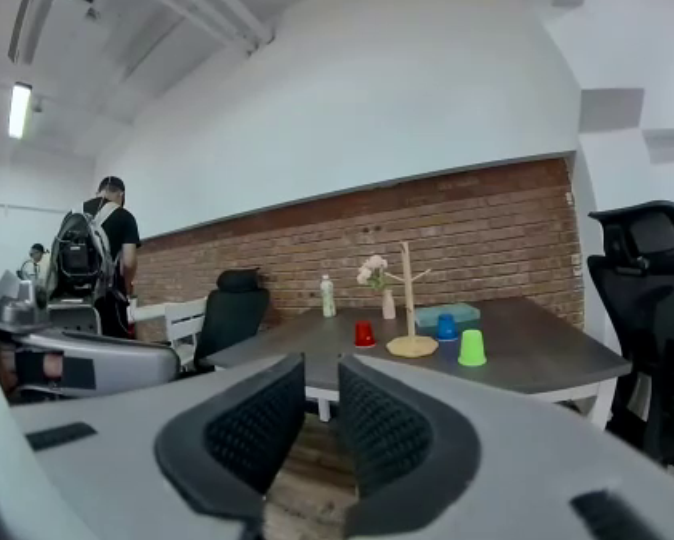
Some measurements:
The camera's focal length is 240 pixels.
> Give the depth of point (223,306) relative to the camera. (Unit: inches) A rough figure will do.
Approx. 59 inches
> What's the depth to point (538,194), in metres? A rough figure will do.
Approx. 1.00 metres
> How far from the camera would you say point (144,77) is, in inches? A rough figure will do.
Approx. 64 inches
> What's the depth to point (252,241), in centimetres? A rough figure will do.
Approx. 168 centimetres
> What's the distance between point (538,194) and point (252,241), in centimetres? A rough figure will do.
Approx. 179 centimetres
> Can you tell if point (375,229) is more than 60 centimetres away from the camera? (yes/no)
Yes
